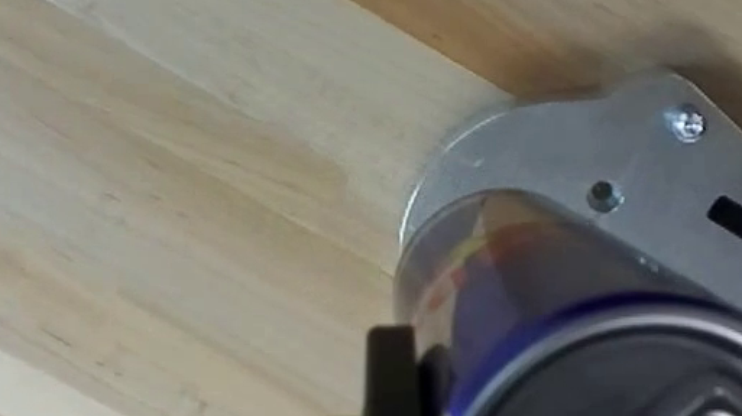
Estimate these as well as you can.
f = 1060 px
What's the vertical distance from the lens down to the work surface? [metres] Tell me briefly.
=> The camera is 0.473 m above the work surface.
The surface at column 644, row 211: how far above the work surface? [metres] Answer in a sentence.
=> The surface at column 644, row 211 is 0.017 m above the work surface.
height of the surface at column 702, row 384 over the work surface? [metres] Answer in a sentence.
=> Measured up from the work surface, the surface at column 702, row 384 is at 0.354 m.
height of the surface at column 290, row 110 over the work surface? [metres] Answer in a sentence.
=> Relative to the work surface, the height of the surface at column 290, row 110 is 0.000 m.
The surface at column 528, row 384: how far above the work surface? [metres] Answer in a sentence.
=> The surface at column 528, row 384 is 0.356 m above the work surface.
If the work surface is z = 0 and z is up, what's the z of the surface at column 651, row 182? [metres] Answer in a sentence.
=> The surface at column 651, row 182 is 0.017 m above the work surface.
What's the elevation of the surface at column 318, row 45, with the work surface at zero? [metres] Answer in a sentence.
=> Measured up from the work surface, the surface at column 318, row 45 is at 0.000 m.
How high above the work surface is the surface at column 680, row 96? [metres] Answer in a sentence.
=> Relative to the work surface, the height of the surface at column 680, row 96 is 0.016 m.
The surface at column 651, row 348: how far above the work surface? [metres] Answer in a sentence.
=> The surface at column 651, row 348 is 0.353 m above the work surface.
